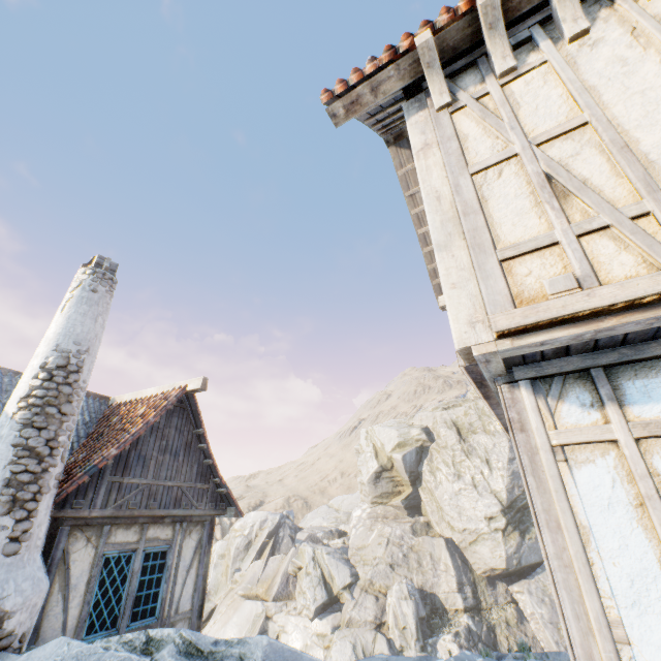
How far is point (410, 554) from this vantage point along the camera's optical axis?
28.0 metres

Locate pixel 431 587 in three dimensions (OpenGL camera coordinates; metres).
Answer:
(7.73, -19.71, -25.38)

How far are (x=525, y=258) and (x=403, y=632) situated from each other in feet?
95.5

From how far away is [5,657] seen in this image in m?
4.21

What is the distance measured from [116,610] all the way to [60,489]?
2777 mm

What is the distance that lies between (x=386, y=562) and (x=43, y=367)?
30221 mm

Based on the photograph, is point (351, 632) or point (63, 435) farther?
point (351, 632)

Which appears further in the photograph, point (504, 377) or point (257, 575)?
point (257, 575)

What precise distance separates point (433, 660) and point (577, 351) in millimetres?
8583

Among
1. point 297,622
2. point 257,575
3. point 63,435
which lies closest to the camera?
point 63,435

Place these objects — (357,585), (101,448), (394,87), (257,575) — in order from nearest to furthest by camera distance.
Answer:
(394,87), (101,448), (357,585), (257,575)

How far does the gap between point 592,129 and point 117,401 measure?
1121 cm

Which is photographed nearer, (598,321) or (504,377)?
(598,321)

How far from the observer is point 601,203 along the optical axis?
2.04m

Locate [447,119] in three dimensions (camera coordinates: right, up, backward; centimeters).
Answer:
(109, 196, -307)

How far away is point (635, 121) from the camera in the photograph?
217 cm

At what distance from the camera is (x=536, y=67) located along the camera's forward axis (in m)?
2.80

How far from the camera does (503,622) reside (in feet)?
75.9

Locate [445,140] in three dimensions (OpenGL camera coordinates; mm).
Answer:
(1033, 1700, -2965)

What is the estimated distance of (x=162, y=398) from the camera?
27.0 feet

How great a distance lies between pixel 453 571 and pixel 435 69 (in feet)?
105

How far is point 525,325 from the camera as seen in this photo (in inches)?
77.3

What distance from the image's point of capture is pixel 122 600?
643 centimetres
